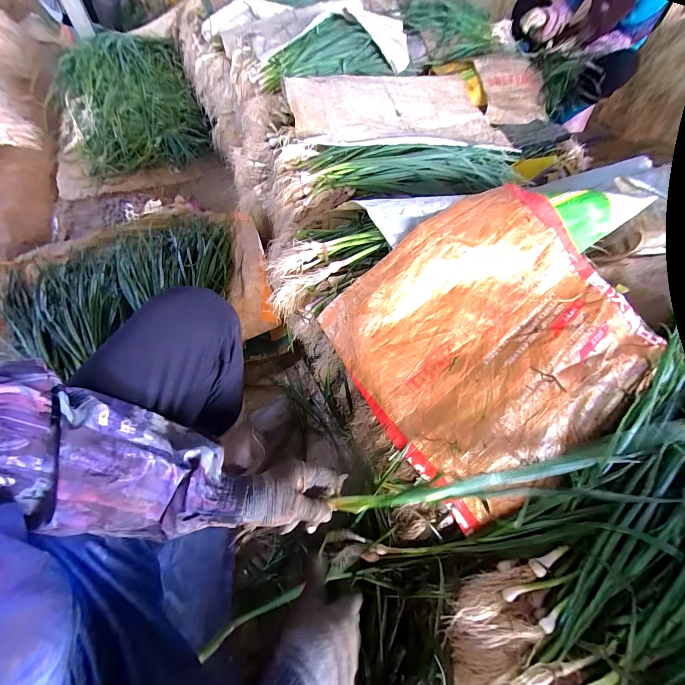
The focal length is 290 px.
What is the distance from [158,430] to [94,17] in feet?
7.361

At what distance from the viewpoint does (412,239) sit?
51.6 centimetres

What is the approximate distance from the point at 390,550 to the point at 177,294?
0.466 metres

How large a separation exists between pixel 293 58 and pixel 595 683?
149.8cm

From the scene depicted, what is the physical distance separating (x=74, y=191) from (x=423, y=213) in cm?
146.7

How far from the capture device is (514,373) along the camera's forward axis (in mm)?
479

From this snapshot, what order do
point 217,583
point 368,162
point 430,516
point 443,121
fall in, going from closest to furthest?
point 430,516 < point 217,583 < point 368,162 < point 443,121

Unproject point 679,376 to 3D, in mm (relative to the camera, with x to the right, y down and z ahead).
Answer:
(582, 59, 509)

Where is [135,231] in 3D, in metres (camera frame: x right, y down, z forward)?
(-0.703, -0.378, 1.001)

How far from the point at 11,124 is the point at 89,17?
2.141 ft

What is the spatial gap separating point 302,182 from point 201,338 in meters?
0.510

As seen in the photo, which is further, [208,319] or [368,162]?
[368,162]

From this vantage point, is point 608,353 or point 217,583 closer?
point 217,583

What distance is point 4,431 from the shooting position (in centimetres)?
22.3

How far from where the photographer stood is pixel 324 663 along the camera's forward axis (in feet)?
0.901

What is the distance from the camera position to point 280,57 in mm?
937

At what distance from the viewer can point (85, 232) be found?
42.60 inches

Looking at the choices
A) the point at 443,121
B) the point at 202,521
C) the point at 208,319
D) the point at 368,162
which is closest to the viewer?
the point at 202,521

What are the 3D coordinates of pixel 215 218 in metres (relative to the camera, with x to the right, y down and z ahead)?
(-0.468, -0.458, 1.086)

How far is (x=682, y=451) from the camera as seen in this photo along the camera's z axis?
440 millimetres

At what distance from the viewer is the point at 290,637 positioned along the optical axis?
281 millimetres

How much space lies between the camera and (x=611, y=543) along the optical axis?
39.0 cm

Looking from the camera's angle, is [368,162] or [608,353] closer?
[608,353]
